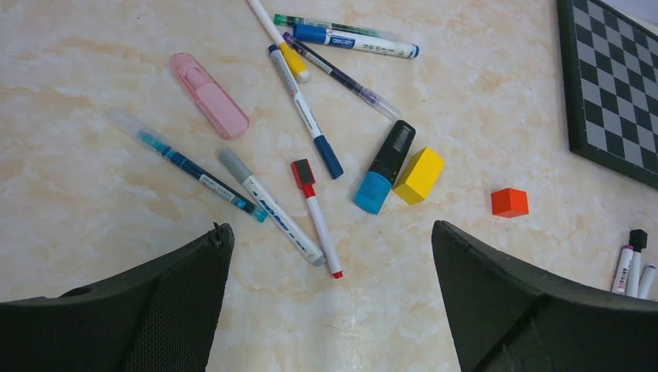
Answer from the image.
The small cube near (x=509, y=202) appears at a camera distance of 0.346 m.
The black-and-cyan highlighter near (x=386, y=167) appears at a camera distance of 0.312 m.
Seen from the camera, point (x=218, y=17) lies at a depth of 0.314 m.
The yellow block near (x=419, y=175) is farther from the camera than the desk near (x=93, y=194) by 0.076 m.
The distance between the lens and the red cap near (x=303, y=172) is 0.285 m.
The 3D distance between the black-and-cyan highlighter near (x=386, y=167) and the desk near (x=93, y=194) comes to 0.234 m.
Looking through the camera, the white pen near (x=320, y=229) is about 0.281 m away.
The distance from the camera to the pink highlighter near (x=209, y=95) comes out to 0.275 m.
